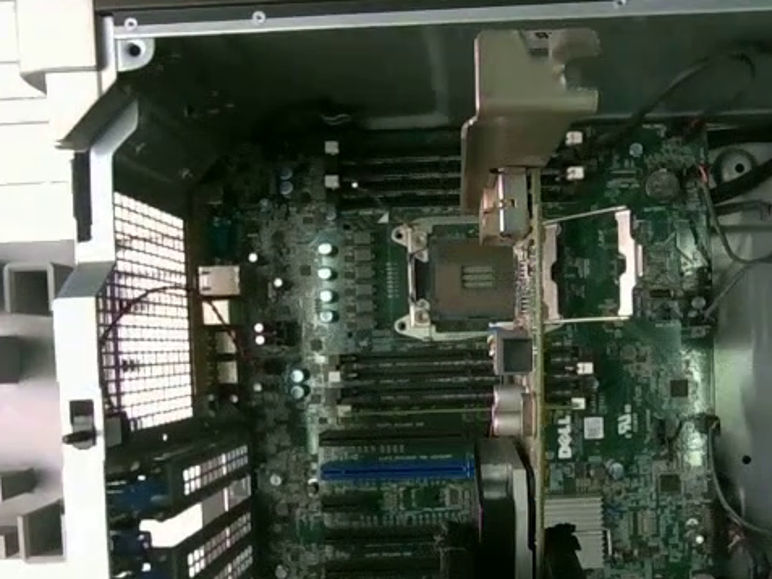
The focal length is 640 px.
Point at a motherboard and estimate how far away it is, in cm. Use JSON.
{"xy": [361, 308], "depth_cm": 38.8}
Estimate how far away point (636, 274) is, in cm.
33.7
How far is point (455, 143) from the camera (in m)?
0.390
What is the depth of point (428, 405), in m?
0.394
